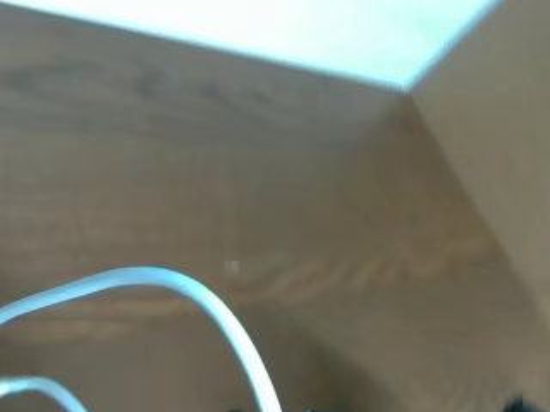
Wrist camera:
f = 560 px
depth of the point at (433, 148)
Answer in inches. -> It's about 37.5 inches away.
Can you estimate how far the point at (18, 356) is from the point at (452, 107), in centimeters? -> Around 79.2 centimeters, point to point.
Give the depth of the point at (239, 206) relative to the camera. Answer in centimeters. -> Its depth is about 58.2 centimeters.
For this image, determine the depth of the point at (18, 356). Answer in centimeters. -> Somewhere near 36.7 centimeters.
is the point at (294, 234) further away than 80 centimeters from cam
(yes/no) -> No.
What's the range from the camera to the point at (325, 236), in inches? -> Close to 25.2 inches.
